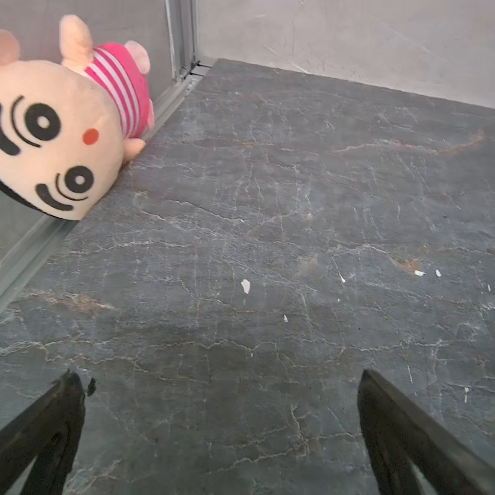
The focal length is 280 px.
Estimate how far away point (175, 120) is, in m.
0.328
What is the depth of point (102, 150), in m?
0.228
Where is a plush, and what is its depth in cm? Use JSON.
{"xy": [55, 122], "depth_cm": 19.8}
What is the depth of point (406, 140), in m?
0.303
